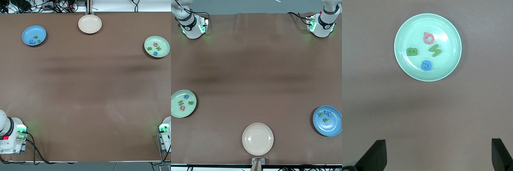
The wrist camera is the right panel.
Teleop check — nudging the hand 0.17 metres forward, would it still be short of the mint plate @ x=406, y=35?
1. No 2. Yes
2.

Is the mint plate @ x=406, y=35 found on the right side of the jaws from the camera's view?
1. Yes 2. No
2.

